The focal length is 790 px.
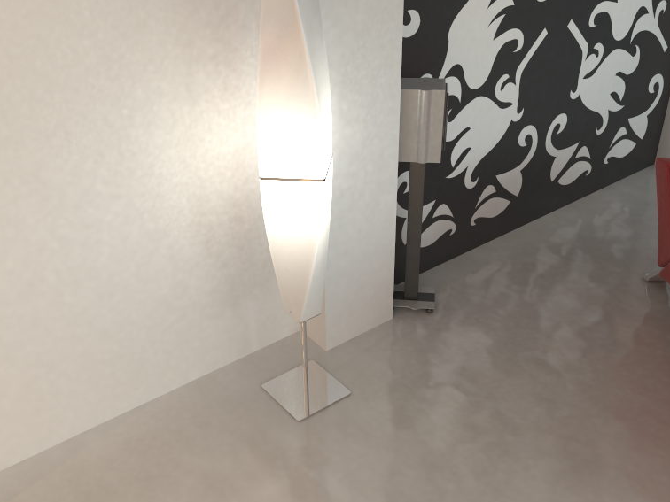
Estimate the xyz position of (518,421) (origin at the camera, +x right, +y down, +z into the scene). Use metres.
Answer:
(0.73, 0.68, 3.17)

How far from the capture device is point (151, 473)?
294 cm

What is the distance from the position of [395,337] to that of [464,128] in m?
1.07

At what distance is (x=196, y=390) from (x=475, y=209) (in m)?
1.76

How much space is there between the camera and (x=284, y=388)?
131 inches

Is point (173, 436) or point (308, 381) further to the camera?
point (308, 381)

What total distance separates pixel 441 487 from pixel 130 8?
6.53ft

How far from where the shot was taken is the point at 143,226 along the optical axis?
114 inches

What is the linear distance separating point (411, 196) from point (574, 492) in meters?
1.40

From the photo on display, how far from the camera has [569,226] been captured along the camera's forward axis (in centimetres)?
450

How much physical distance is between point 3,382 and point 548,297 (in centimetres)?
252

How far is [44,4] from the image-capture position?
7.74 ft

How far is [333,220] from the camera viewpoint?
3244mm

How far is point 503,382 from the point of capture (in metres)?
3.37

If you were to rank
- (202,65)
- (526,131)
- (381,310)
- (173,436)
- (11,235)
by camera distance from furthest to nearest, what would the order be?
(526,131) → (381,310) → (173,436) → (202,65) → (11,235)

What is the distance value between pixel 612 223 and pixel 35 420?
3233mm

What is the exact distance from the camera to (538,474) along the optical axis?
2.94 m

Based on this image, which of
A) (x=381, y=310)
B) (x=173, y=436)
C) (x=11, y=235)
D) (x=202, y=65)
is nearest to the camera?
(x=11, y=235)

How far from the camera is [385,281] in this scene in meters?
3.62

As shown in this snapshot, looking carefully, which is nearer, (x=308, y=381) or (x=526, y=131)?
(x=308, y=381)

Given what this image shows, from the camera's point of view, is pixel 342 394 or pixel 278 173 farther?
pixel 342 394

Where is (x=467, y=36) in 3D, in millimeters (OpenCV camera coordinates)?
(592, -961, 3587)

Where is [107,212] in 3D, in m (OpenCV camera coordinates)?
(-0.82, -0.14, 2.79)
